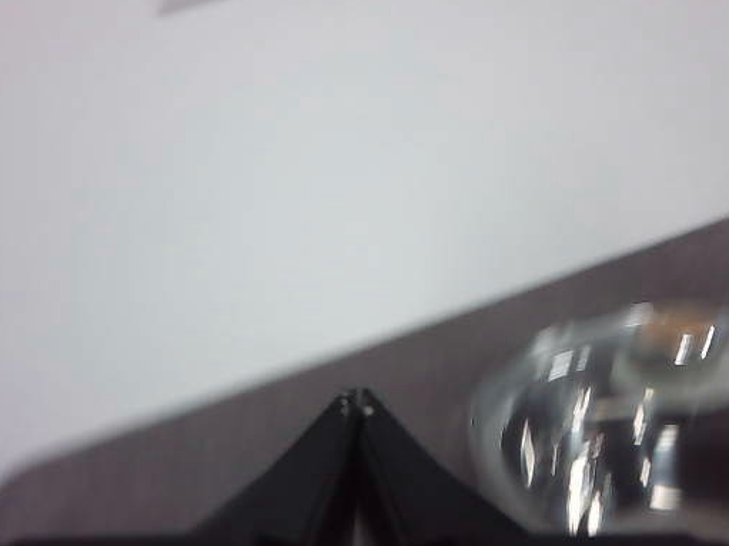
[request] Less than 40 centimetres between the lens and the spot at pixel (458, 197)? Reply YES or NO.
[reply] NO
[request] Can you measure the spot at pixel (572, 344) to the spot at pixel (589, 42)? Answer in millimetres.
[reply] Around 517 millimetres.
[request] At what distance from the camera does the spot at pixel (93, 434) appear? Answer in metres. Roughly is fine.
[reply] The camera is 0.80 metres from the spot at pixel (93, 434).
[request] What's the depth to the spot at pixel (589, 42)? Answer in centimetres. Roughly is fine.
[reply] 83 centimetres from the camera.
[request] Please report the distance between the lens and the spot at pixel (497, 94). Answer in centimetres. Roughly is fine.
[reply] Somewhere near 82 centimetres.
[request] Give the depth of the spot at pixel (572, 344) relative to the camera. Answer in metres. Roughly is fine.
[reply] Close to 0.47 metres.
